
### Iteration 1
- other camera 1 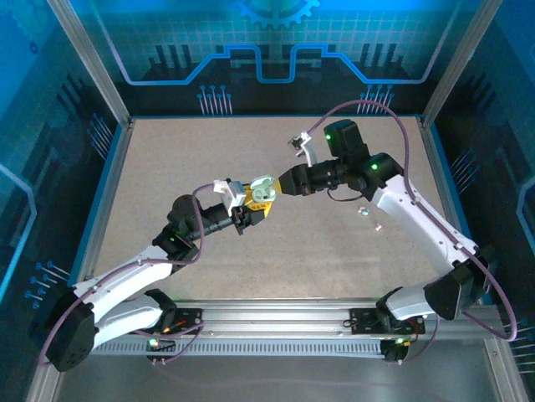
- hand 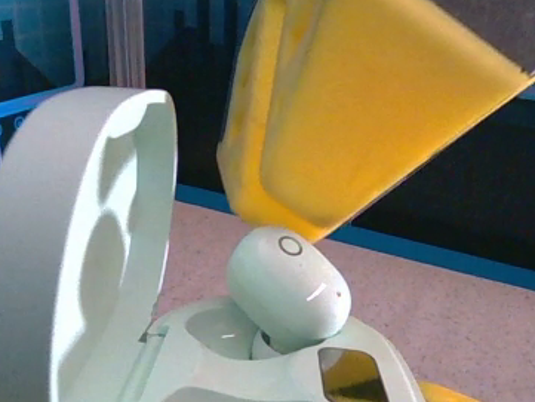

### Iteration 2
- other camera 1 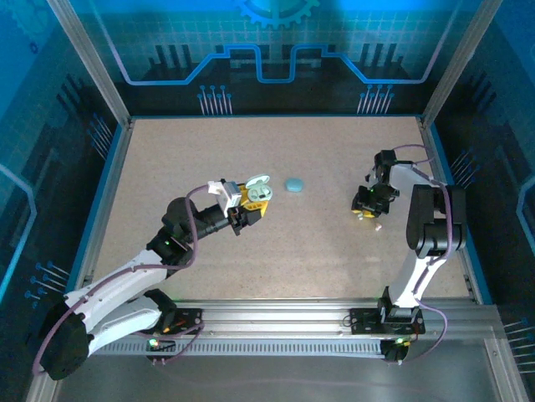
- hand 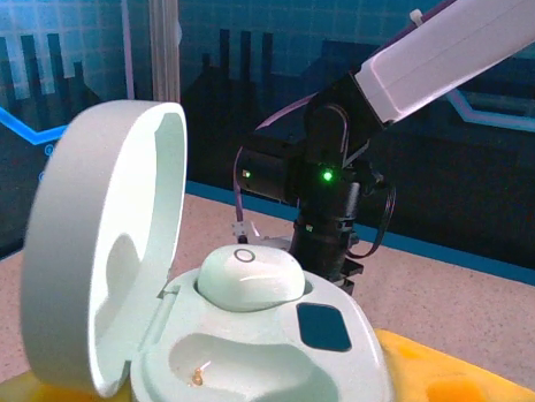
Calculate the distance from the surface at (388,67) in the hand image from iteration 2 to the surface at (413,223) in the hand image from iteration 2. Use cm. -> Roughly 44 cm in a straight line.
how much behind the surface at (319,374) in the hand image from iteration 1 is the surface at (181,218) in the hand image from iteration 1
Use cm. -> Looks like 70 cm.

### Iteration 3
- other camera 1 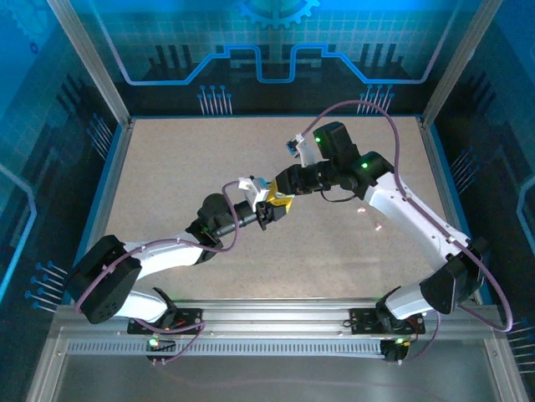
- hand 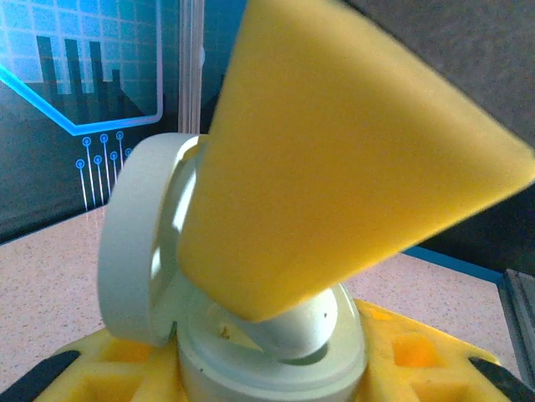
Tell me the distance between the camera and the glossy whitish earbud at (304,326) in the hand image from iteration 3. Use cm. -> Estimated at 5 cm.
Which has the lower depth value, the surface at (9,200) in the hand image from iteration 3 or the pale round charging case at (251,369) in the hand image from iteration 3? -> It's the pale round charging case at (251,369) in the hand image from iteration 3.
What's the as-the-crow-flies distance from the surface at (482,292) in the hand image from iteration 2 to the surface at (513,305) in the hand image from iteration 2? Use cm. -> ~4 cm
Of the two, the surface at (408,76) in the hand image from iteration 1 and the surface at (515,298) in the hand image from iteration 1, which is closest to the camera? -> The surface at (408,76) in the hand image from iteration 1 is closest.
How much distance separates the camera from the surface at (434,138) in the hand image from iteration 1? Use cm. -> Roughly 8 cm from the viewpoint.
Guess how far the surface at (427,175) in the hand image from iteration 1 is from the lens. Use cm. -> 73 cm from the camera.
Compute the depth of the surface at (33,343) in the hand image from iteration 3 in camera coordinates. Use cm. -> That's 34 cm.
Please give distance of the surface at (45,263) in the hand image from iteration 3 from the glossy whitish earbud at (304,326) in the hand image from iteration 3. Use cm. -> That's roughly 53 cm.
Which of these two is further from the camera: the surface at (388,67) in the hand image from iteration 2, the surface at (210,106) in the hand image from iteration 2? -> Looks like the surface at (210,106) in the hand image from iteration 2.
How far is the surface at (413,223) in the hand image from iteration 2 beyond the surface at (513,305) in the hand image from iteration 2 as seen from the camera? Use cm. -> Close to 16 cm.
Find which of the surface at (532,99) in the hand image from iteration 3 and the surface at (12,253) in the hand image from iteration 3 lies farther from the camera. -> It would be the surface at (12,253) in the hand image from iteration 3.
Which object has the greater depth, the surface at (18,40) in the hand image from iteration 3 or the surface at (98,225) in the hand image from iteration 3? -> Farther: the surface at (98,225) in the hand image from iteration 3
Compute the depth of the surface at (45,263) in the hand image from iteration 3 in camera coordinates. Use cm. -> Maybe 46 cm.
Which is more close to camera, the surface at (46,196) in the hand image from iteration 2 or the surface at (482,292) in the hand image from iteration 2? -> The surface at (46,196) in the hand image from iteration 2.
